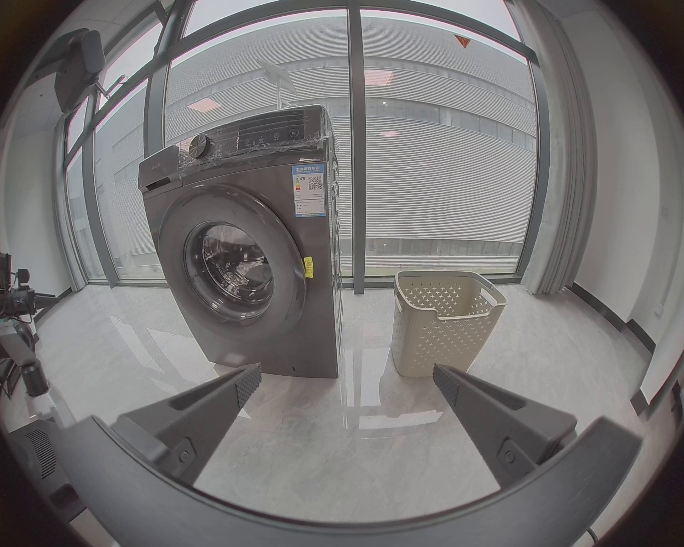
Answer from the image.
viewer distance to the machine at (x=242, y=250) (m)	0.474
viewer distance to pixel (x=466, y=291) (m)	0.697
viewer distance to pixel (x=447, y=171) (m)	0.953
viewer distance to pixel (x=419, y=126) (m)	0.837
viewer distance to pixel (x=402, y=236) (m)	1.156
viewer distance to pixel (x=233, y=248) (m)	0.472
